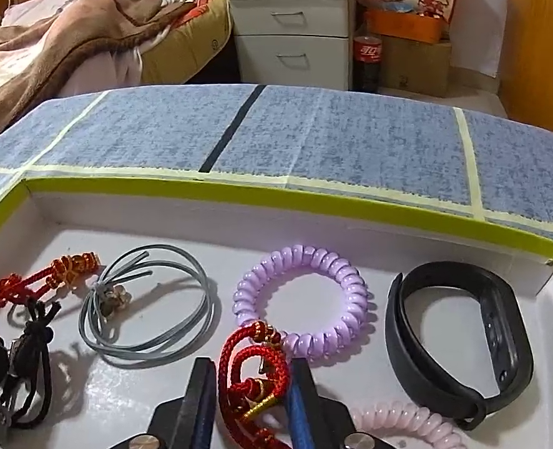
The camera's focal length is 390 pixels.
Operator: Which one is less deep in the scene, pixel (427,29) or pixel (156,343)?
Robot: pixel (156,343)
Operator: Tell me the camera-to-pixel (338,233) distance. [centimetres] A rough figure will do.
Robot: 16
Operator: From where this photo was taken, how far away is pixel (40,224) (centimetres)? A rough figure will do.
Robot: 20
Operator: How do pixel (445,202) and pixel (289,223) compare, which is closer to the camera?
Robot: pixel (289,223)
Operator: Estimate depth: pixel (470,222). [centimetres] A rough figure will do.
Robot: 14
